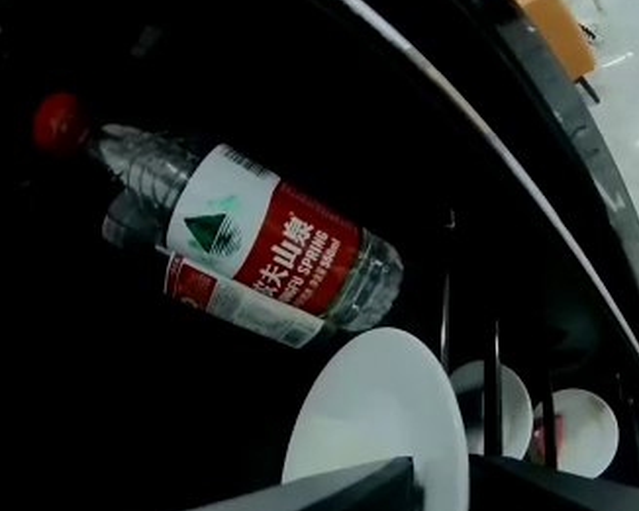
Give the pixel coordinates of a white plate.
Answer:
(373, 447)

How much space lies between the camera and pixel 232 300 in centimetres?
21.6

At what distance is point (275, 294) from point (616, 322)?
13.36 inches

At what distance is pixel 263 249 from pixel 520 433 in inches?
12.26

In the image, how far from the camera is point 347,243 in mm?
163

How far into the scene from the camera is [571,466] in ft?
0.825

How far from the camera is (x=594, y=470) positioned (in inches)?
8.50

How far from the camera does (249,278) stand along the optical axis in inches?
6.26

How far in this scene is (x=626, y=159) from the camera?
63.2 cm

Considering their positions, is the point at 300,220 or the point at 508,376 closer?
the point at 300,220

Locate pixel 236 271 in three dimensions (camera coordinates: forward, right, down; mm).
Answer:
(156, -42, 7)

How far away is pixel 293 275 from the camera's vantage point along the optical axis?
0.155 m

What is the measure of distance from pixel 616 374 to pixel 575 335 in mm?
180

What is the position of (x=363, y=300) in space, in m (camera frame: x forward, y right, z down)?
(0.167, 0.024, 0.025)

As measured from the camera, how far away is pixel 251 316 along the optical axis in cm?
22.3

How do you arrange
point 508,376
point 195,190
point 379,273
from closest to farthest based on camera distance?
point 195,190 → point 379,273 → point 508,376

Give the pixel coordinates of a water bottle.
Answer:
(255, 245)

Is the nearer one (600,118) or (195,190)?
(195,190)

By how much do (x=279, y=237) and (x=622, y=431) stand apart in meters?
0.557
